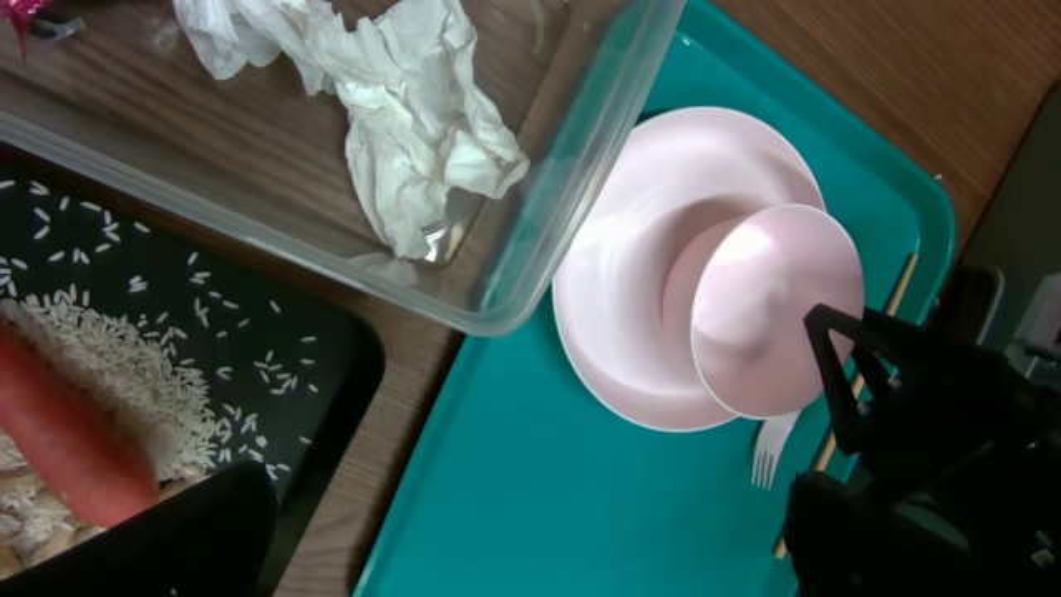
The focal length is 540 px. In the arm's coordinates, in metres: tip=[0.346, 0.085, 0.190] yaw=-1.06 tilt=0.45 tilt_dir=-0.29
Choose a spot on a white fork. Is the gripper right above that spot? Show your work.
White fork: at (771, 451)
Spot straight below the gripper: (405, 309)
Offset right in the picture ~ 0.240 m
Offset up in the picture ~ -0.107 m
Picture right, in the arm's axes = (cos(yaw), sin(yaw)) = (cos(-1.06), sin(-1.06)) = (0.489, -0.872)
Picture up, in the arm's axes = (-sin(yaw), cos(yaw)) = (0.872, 0.489)
Move = offset right * picture right + offset up * picture up = 0.240 * (0.489, -0.872) + (-0.107) * (0.872, 0.489) = (0.024, -0.262) m
New position = tip + move = (0.346, 0.085) + (0.024, -0.262) = (0.370, -0.177) m
Distance to move = sqrt(0.024**2 + (-0.262)**2) = 0.263 m
Lined up (within 0.02 m)? 0.263 >= 0.02, so no
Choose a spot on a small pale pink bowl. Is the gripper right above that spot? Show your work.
Small pale pink bowl: at (776, 307)
Spot straight below the gripper: (405, 309)
Offset right in the picture ~ 0.232 m
Offset up in the picture ~ -0.006 m
Picture right, in the arm's axes = (cos(yaw), sin(yaw)) = (cos(-1.06), sin(-1.06)) = (0.489, -0.872)
Picture up, in the arm's axes = (-sin(yaw), cos(yaw)) = (0.872, 0.489)
Move = offset right * picture right + offset up * picture up = 0.232 * (0.489, -0.872) + (-0.006) * (0.872, 0.489) = (0.108, -0.205) m
New position = tip + move = (0.346, 0.085) + (0.108, -0.205) = (0.454, -0.120) m
Distance to move = sqrt(0.108**2 + (-0.205)**2) = 0.232 m
Lined up (within 0.02 m)? 0.232 >= 0.02, so no
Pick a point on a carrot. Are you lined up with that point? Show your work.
Carrot: at (67, 448)
Spot straight below the gripper: (405, 309)
Offset right in the picture ~ -0.142 m
Offset up in the picture ~ -0.049 m
Picture right, in the arm's axes = (cos(yaw), sin(yaw)) = (cos(-1.06), sin(-1.06)) = (0.489, -0.872)
Picture up, in the arm's axes = (-sin(yaw), cos(yaw)) = (0.872, 0.489)
Move = offset right * picture right + offset up * picture up = -0.142 * (0.489, -0.872) + (-0.049) * (0.872, 0.489) = (-0.112, 0.100) m
New position = tip + move = (0.346, 0.085) + (-0.112, 0.100) = (0.234, 0.185) m
Distance to move = sqrt((-0.112)**2 + 0.100**2) = 0.150 m
Lined up (within 0.02 m)? 0.150 >= 0.02, so no
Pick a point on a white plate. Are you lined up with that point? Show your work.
White plate: at (622, 315)
Spot straight below the gripper: (405, 309)
Offset right in the picture ~ 0.124 m
Offset up in the picture ~ -0.009 m
Picture right, in the arm's axes = (cos(yaw), sin(yaw)) = (cos(-1.06), sin(-1.06)) = (0.489, -0.872)
Picture up, in the arm's axes = (-sin(yaw), cos(yaw)) = (0.872, 0.489)
Move = offset right * picture right + offset up * picture up = 0.124 * (0.489, -0.872) + (-0.009) * (0.872, 0.489) = (0.053, -0.113) m
New position = tip + move = (0.346, 0.085) + (0.053, -0.113) = (0.399, -0.028) m
Distance to move = sqrt(0.053**2 + (-0.113)**2) = 0.125 m
Lined up (within 0.02 m)? 0.125 >= 0.02, so no
